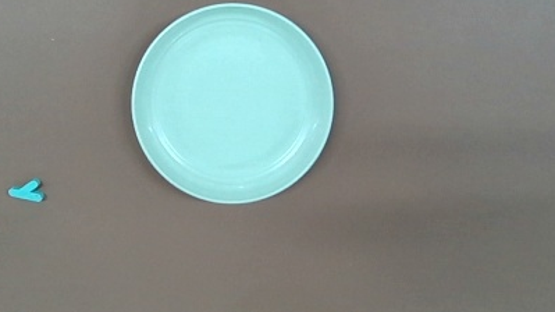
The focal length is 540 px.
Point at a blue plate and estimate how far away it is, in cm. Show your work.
Pixel: (232, 89)
Edge pixels: (132, 103), (333, 103)
Size in the image = 333 - 132 = 201 px
Real size ≈ 19.8 cm
Depth = focal length × real size / size in the image = 540 × 19.8 / 201 = 53.2 cm
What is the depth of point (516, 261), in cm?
59.5
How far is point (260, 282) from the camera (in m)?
0.595
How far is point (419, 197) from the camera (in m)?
0.578
